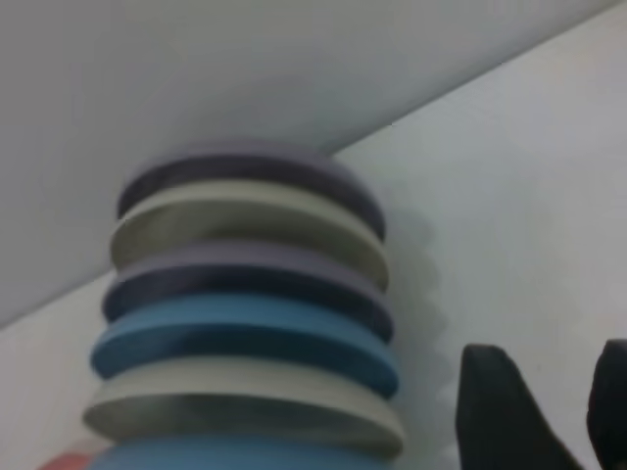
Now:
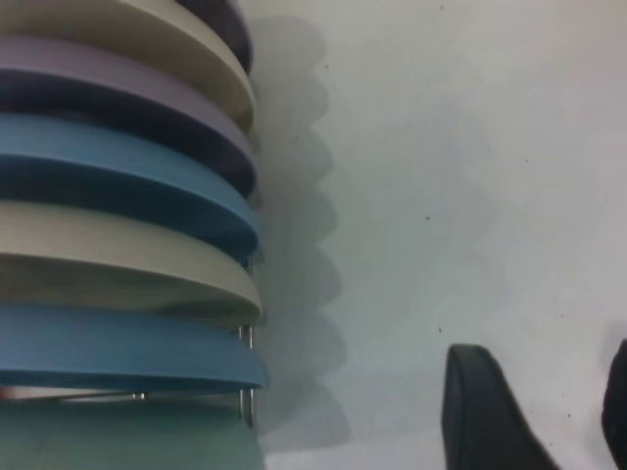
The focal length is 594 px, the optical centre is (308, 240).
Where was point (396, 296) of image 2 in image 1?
hidden
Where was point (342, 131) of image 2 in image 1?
[449, 292]
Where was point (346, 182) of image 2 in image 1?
[455, 334]
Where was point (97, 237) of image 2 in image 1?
[299, 376]
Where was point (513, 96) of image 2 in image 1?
[596, 269]
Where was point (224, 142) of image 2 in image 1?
[371, 302]
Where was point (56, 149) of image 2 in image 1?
[271, 310]
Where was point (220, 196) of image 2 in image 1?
[372, 345]
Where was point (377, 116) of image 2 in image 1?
[480, 280]
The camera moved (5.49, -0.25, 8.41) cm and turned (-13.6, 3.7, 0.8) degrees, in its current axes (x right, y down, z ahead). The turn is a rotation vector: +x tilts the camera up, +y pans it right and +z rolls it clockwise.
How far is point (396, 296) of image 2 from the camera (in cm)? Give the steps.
In image 1: hidden, so can't triangulate
Depth ≈ 32.3 cm
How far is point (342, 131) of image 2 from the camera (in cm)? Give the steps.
In image 1: (449, 292)
Lens distortion: small
With the camera's turn undone = (449, 292) rotated by (13.6, -3.7, -0.8) degrees = (410, 149)
Shift in x = 410 - 342 = 68 px
Pixels from centre = 410 - 308 = 102 px
Depth = (focal length × move right - pixels from centre × move ahead) / shift = (594 × 5.49 - 102 × 8.41) / 68 = (3261.06 - 857.82) / 68 = 2403.24 / 68 = 35.3 cm
